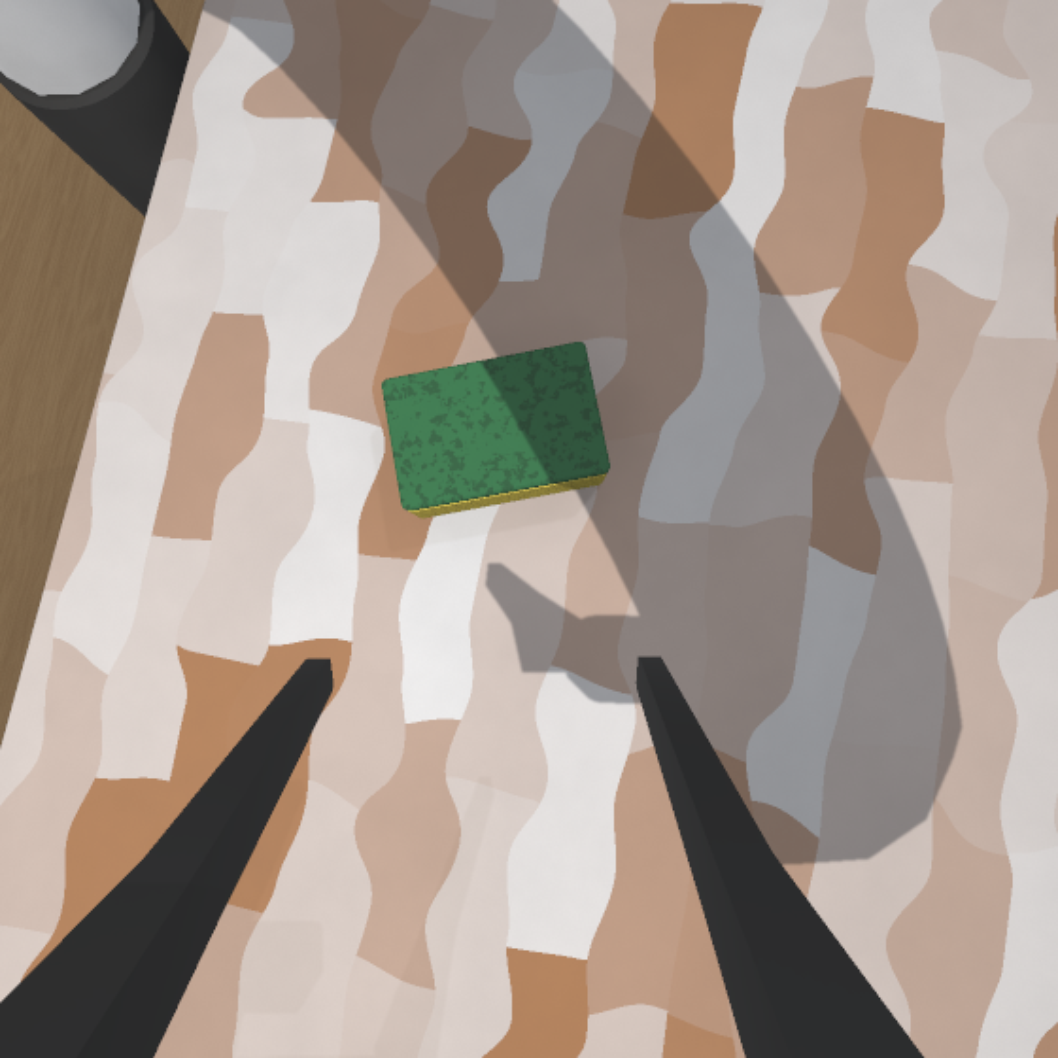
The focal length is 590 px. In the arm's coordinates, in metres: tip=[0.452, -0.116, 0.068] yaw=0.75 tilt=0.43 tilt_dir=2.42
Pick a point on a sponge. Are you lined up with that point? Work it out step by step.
Sponge: at (495, 431)
Spot straight below the gripper: (514, 632)
Gap right in the image: about -0.006 m
Gap up in the image: about 0.089 m
Image right, in the arm's axes = (cos(yaw), sin(yaw)) = (cos(0.75), sin(0.75)) = (0.732, 0.682)
Image up, in the arm's axes = (-sin(yaw), cos(yaw)) = (-0.682, 0.732)
Move = gap right * image right + gap up * image up = -0.006 * (0.732, 0.682) + 0.089 * (-0.682, 0.732) = (-0.065, 0.061) m
New position = tip + move = (0.452, -0.116) + (-0.065, 0.061) = (0.387, -0.055) m
Distance to move = sqrt((-0.065)^2 + 0.061^2) = 0.089 m
Lined up (within 0.02 m)? 0.089 >= 0.02, so no
